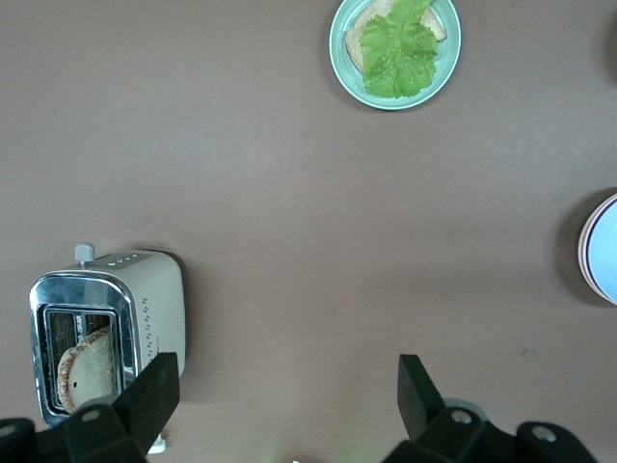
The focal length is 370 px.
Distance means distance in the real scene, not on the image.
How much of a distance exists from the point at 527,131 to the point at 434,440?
63.6 cm

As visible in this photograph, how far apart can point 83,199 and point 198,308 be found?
11.18 inches

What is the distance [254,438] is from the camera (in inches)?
27.84

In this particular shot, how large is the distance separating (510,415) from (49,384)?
75.6 cm

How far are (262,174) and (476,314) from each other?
1.453 feet

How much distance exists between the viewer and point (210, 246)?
2.172 feet

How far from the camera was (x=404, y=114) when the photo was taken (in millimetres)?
610

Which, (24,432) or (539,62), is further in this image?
(539,62)

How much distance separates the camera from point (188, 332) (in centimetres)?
68.7

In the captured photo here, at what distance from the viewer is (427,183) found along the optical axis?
622mm

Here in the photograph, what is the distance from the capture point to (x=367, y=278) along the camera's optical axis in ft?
2.13

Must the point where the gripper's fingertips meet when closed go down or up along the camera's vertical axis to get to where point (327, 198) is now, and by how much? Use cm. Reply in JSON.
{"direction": "up", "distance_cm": 12.6}

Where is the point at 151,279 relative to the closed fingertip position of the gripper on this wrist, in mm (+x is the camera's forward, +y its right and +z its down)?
(406, -234, 4)

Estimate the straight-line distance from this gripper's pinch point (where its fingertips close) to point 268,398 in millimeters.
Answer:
587

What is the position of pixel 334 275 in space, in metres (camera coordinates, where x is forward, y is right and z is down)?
(0.653, 0.039, 0.069)

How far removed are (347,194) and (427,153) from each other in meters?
0.15

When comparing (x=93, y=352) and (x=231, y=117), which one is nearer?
(x=93, y=352)

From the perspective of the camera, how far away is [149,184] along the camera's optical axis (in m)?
0.65

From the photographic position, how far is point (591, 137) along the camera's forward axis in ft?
1.95

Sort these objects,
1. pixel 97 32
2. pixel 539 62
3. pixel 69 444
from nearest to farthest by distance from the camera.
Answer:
1. pixel 69 444
2. pixel 539 62
3. pixel 97 32

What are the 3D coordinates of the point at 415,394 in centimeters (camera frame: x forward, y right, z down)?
(12.2, 3.4, 5.2)

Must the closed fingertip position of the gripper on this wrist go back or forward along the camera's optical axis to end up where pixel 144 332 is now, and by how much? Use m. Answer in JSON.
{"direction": "forward", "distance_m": 0.368}

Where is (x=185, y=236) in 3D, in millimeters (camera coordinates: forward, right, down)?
(663, -224, 2)

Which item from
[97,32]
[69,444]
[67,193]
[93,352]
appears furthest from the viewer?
[67,193]

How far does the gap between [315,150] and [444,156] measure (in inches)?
8.41

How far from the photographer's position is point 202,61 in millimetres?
620
